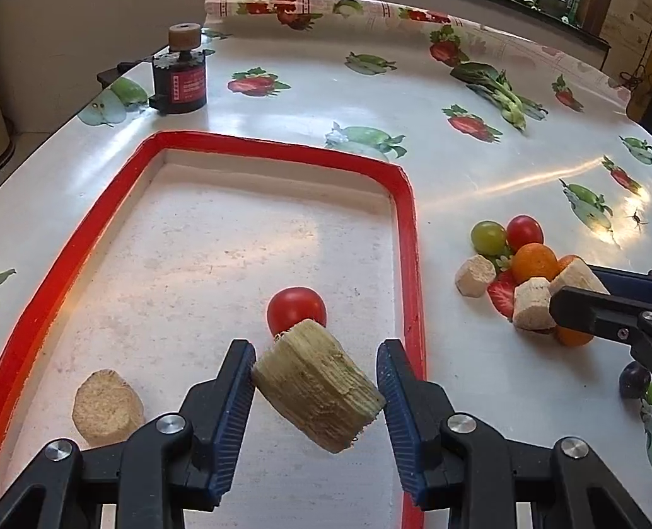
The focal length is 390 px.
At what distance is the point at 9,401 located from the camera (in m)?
0.14

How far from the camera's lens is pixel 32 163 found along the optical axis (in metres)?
0.25

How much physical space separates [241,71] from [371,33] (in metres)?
0.26

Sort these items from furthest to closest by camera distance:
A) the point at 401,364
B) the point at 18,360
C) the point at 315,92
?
the point at 315,92 > the point at 18,360 > the point at 401,364

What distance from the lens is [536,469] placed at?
0.07m

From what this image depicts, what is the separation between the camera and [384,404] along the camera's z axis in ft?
0.34

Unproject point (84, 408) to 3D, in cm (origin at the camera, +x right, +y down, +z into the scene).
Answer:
(-10.5, 6.5, 13.9)

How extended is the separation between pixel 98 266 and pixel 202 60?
9.63 inches

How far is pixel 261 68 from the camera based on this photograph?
466 millimetres

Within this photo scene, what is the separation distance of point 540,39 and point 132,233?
1512 mm

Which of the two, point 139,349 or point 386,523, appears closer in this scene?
point 386,523

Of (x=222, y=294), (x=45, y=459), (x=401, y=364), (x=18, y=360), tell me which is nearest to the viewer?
(x=45, y=459)

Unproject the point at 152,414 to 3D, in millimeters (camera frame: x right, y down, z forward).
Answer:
(-86, 76, 170)

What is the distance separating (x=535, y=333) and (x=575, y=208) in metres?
0.20

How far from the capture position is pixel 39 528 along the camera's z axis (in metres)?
0.04

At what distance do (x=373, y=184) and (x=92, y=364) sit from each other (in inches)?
9.40

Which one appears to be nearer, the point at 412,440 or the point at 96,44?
the point at 412,440

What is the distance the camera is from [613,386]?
0.22 m

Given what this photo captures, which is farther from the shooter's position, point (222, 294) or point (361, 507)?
point (222, 294)

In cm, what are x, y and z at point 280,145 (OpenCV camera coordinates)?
(-3.5, -9.2, 28.8)

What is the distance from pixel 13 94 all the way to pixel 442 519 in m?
2.27

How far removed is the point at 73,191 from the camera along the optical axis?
0.27 meters

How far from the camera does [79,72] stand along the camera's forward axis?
1330mm
